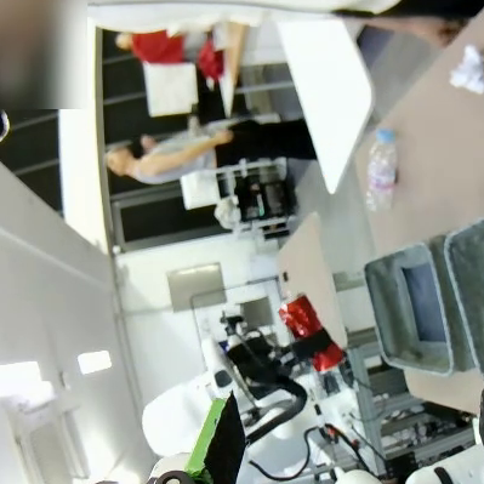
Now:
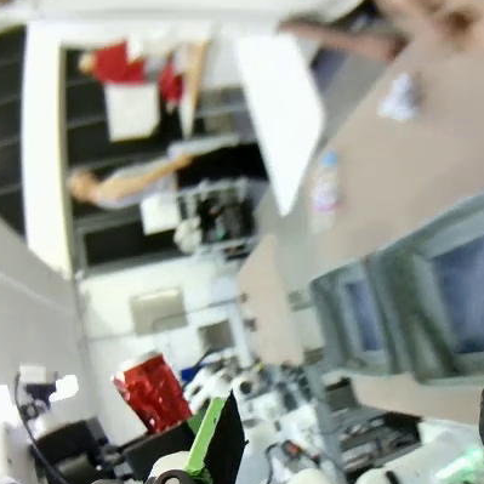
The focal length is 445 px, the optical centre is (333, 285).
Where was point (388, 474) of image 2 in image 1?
[437, 471]
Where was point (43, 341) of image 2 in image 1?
[78, 317]
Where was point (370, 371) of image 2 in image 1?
[428, 365]
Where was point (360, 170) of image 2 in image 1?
[424, 146]
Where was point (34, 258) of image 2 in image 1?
[71, 234]
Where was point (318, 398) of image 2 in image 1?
[360, 383]
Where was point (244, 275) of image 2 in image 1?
[285, 254]
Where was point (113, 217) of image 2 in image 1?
[151, 193]
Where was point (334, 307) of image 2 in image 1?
[388, 292]
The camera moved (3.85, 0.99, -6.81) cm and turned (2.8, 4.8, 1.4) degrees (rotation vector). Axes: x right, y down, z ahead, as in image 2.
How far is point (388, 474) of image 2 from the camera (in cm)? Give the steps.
In image 1: (437, 471)
Lens distortion: too large to triangulate
Depth by eye ≈ 89.7 cm
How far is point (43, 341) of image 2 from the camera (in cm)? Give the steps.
In image 1: (78, 317)
Lens distortion: too large to triangulate
Depth by eye ≈ 358.4 cm
